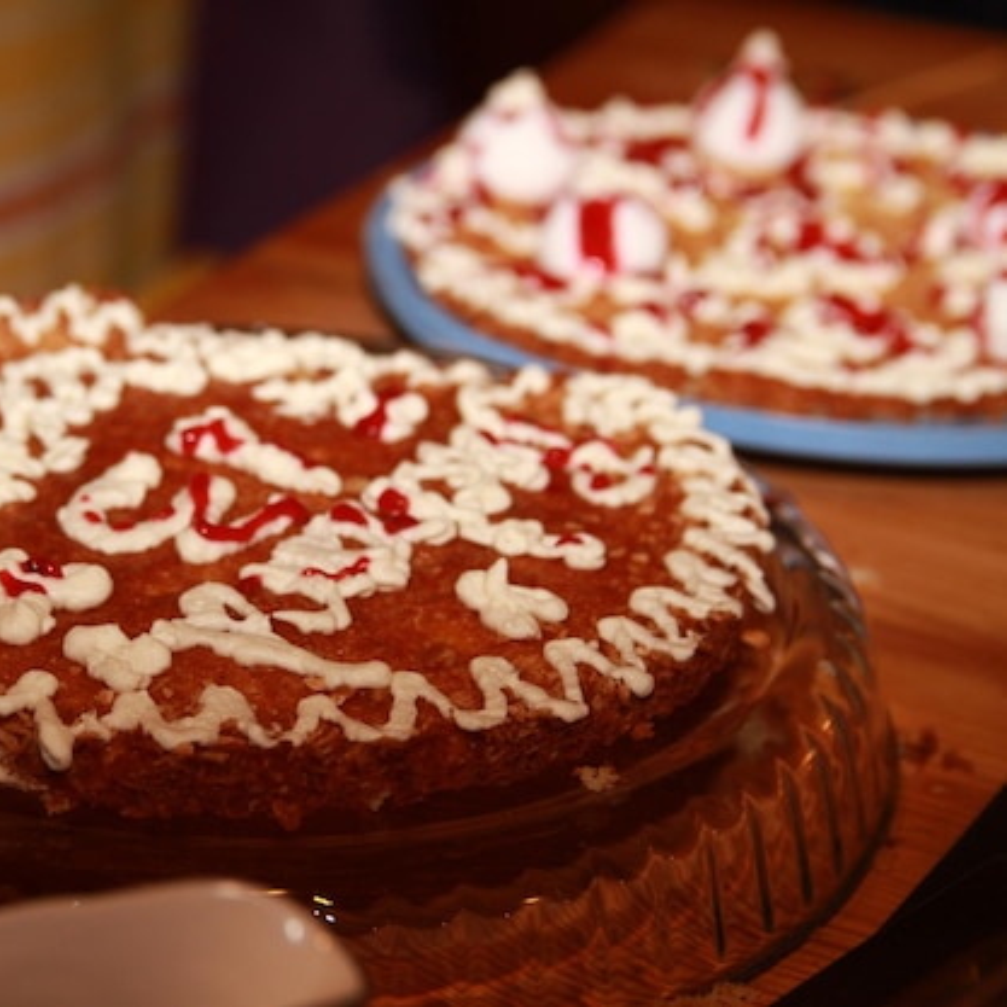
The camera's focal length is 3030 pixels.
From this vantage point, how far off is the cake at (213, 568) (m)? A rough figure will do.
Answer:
0.68 m
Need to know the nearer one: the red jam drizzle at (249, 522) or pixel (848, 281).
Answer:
The red jam drizzle at (249, 522)
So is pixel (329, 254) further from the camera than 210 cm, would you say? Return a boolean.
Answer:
False
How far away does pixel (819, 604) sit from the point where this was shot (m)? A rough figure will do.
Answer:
0.71 m
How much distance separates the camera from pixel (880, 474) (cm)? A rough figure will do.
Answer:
85 cm
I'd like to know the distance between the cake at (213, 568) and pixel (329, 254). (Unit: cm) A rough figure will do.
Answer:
31 cm
